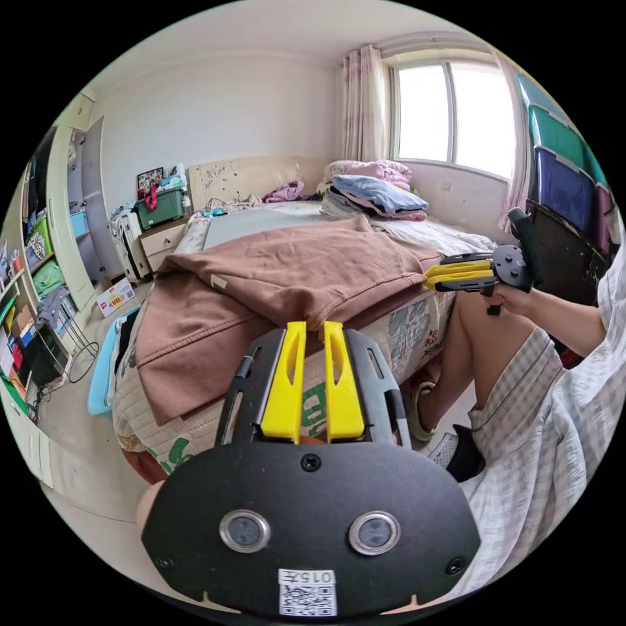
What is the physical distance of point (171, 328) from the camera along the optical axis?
0.194 m

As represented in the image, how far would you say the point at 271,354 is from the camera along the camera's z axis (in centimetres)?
9.2

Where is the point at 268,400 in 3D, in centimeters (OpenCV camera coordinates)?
(-2.0, 3.4, 7.1)

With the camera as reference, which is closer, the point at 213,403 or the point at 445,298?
the point at 213,403

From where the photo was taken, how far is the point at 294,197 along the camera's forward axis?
194.1cm

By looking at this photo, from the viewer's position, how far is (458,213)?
1.267 meters

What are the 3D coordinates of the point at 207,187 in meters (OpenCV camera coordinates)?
(-1.284, -1.565, 1.625)

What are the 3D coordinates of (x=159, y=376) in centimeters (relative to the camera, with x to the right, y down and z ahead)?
(-16.1, 5.9, 14.3)

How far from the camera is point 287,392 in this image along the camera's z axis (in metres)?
0.074

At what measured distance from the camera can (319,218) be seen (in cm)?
89.3

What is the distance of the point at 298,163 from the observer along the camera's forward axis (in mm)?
2028

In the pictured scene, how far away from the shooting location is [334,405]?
0.069 m

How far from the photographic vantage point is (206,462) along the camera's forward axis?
0.042 m

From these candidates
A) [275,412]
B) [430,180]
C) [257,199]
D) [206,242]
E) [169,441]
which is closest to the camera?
[275,412]

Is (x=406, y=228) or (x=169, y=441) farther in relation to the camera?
(x=406, y=228)

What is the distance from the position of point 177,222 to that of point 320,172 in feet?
6.807

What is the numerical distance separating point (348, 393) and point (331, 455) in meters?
0.030

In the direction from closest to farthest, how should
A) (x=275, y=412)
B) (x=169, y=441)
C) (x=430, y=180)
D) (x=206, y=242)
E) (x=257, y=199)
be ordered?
(x=275, y=412)
(x=169, y=441)
(x=206, y=242)
(x=430, y=180)
(x=257, y=199)

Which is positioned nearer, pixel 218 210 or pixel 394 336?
pixel 394 336

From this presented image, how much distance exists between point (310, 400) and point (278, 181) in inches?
105.25

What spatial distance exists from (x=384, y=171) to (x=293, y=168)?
1.488 meters

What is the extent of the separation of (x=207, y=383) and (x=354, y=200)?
0.946m

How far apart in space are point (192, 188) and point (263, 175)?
3.026ft
